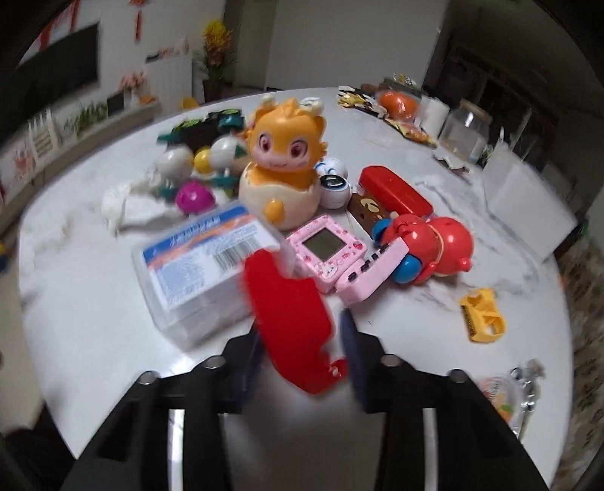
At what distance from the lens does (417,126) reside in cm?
47.2

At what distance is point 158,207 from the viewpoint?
17.4 centimetres

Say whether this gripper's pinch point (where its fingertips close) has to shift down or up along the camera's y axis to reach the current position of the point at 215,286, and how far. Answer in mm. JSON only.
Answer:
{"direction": "up", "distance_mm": 25}

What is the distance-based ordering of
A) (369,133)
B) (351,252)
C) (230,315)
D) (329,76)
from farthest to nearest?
(329,76)
(369,133)
(351,252)
(230,315)

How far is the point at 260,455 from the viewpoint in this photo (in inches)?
3.29

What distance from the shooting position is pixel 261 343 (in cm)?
9.9

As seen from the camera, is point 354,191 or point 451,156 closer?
point 354,191

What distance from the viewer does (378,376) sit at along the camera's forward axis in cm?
7.3

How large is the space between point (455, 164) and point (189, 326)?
1.723 ft

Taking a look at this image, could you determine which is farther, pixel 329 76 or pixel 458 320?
pixel 329 76

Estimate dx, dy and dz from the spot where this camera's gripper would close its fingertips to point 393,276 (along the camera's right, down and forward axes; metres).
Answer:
(0.059, -0.027, 0.019)

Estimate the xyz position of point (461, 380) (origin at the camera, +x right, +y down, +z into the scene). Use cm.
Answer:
(5.7, 4.3, 6.1)

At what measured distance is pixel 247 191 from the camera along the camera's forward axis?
148mm

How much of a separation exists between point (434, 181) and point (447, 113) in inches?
14.19

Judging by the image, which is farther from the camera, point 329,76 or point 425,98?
point 329,76

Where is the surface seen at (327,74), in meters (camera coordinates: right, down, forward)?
(0.335, -2.637, 2.467)

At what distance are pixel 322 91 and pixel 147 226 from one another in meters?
0.68

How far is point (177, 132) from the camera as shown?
180 millimetres

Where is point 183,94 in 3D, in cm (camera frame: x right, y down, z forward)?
(-136.6, -189.7, 184.2)

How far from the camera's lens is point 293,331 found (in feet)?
0.31

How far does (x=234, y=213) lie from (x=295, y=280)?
0.214 feet

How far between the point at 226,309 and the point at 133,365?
0.07 metres

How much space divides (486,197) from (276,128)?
15.38 inches

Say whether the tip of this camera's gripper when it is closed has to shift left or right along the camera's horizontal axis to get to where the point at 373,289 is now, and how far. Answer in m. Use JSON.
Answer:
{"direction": "right", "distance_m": 0.033}

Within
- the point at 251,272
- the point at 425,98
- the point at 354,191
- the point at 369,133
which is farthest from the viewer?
the point at 425,98

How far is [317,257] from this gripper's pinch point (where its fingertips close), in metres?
0.04

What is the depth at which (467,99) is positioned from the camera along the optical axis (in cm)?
271.9
